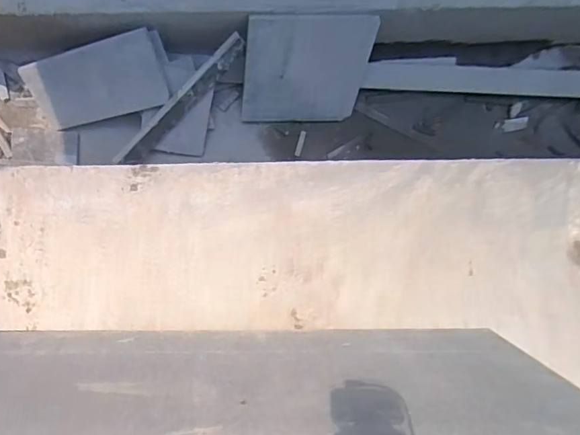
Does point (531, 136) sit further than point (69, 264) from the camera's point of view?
Yes

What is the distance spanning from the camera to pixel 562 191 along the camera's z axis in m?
1.163

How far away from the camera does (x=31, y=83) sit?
108.0 cm

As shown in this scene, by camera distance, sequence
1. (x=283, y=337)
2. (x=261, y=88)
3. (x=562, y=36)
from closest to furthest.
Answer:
1. (x=283, y=337)
2. (x=261, y=88)
3. (x=562, y=36)

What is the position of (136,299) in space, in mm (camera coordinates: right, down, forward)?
(-350, 186, 1014)

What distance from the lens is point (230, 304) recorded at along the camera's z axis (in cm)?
104.9

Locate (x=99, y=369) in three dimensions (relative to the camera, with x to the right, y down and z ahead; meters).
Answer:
(-0.323, 0.258, 0.733)

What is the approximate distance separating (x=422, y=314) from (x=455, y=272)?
0.387ft

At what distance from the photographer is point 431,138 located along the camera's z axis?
52.83 inches

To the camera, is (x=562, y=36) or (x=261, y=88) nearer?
(x=261, y=88)

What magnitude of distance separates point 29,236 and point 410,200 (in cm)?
85.8

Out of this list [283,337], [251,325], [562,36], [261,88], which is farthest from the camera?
[562,36]

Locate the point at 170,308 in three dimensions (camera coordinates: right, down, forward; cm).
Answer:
(-27.4, 20.9, 102.6)

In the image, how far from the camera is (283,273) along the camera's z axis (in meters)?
1.073

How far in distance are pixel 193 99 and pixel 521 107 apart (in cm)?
83.2

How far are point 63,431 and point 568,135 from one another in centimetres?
135.3

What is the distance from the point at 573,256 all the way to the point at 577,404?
504 mm

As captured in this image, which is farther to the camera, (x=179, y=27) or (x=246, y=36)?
(x=179, y=27)

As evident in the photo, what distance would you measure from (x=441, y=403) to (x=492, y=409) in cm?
7.2

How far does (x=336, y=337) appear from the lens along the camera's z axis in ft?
3.119

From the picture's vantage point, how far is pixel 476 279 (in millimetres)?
1128

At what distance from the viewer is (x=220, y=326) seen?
103.8 centimetres

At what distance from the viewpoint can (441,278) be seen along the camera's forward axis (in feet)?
3.641
